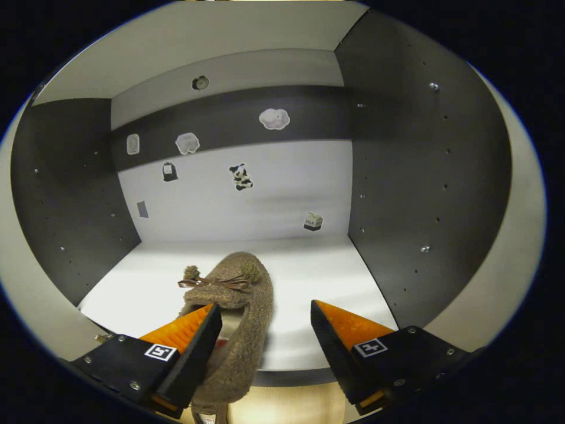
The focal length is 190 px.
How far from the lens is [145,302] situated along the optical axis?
0.197m

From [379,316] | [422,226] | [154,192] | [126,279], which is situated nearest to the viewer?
[422,226]

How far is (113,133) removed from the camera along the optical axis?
0.849 ft

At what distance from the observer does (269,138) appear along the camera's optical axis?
0.989 feet

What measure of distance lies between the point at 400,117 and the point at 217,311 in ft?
0.886

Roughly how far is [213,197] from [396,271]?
33.5 cm

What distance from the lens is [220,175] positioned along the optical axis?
0.327 m

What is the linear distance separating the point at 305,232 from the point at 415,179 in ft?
0.871

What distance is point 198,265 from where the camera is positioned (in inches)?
12.10

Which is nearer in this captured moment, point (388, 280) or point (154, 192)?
point (388, 280)

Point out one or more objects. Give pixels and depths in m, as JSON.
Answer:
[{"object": "white shelf", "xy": [320, 294], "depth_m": 0.232}]

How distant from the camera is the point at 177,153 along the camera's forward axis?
30.3 centimetres

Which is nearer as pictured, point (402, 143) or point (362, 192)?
point (402, 143)

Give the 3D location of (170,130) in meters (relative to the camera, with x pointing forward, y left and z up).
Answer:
(0.281, 0.209, 0.181)

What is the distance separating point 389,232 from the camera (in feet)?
0.698

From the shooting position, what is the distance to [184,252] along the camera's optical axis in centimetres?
35.2

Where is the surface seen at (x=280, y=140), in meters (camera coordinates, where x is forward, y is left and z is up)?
(0.304, 0.001, 0.140)

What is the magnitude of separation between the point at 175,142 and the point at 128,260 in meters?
0.315
